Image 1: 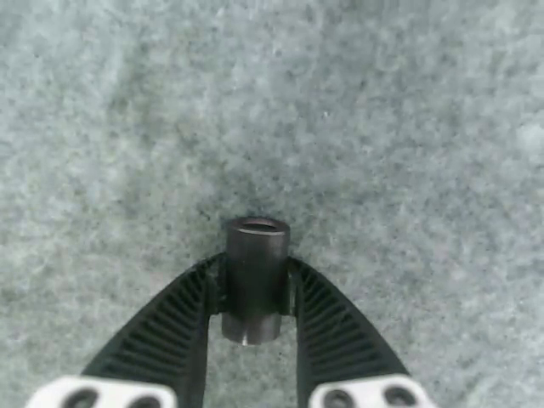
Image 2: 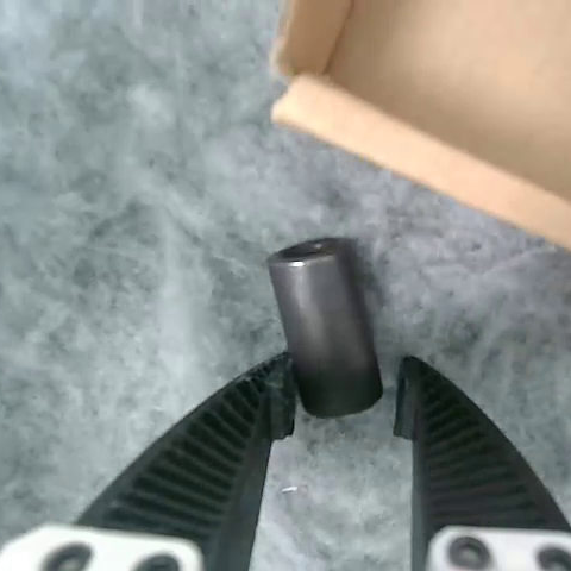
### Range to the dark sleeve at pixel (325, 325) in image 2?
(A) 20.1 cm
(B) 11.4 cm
B

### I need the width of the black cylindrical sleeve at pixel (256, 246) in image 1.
1.8 cm

